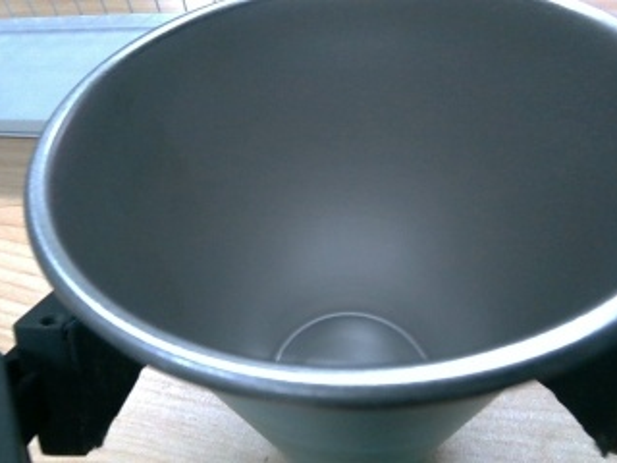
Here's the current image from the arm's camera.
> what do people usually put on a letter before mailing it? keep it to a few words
a postage stamp
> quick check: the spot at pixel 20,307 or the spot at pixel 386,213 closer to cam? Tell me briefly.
The closer one is the spot at pixel 386,213.
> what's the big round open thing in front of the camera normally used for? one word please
drinking
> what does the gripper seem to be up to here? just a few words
picking up a cup
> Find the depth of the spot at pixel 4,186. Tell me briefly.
Roughly 23.6 cm from the viewpoint.
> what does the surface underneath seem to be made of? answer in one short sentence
it looks like light wood or a wood-effect finish.
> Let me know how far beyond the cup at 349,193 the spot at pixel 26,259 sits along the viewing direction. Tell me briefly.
It's 7.8 cm farther away.
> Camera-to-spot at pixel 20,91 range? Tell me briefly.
The spot at pixel 20,91 sits about 28.2 cm away.
